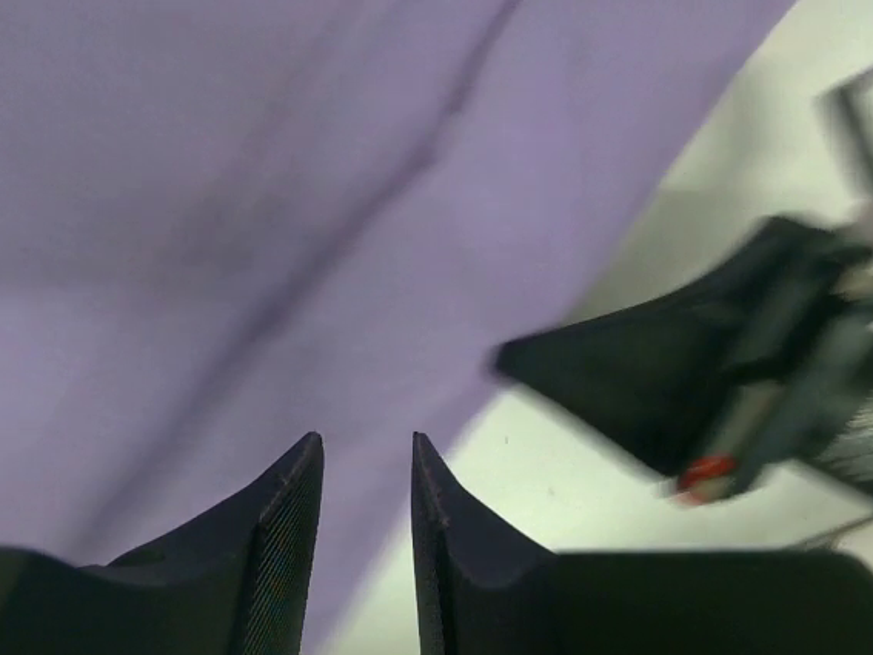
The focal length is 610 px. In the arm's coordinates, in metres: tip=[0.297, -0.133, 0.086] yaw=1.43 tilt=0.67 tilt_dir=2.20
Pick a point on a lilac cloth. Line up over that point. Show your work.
Lilac cloth: pixel (204, 231)
Spot straight below the gripper: (264, 342)
Offset right in the picture ≈ -0.017 m
Offset up in the picture ≈ 0.040 m
Picture right, in the arm's axes = (cos(yaw), sin(yaw)) = (cos(1.43), sin(1.43)) = (0.140, 0.990)
Picture up, in the arm's axes = (-sin(yaw), cos(yaw)) = (-0.990, 0.140)
Move = offset right × picture right + offset up × picture up = -0.017 × (0.140, 0.990) + 0.040 × (-0.990, 0.140) = (-0.042, -0.011) m
Target = tip + move = (0.297, -0.133) + (-0.042, -0.011) = (0.255, -0.144) m
Length of the move = √((-0.042)² + (-0.011)²) = 0.043 m
Already lined up (within 0.02 m)? 0.043 ≥ 0.02, so no
